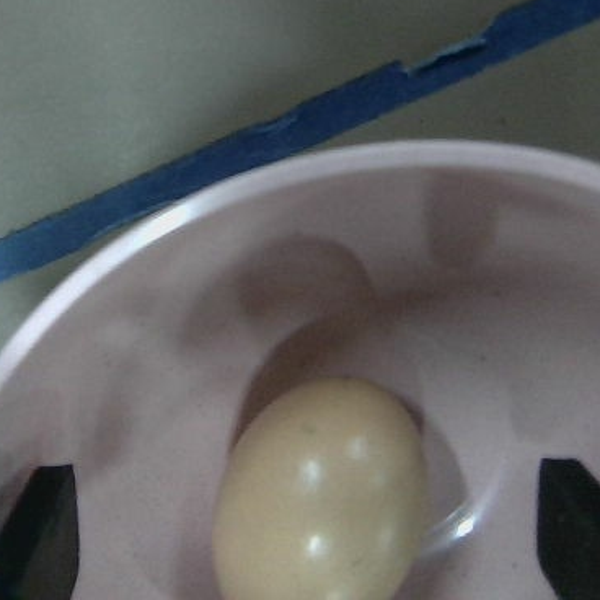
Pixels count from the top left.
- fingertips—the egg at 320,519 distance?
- 1.6 centimetres
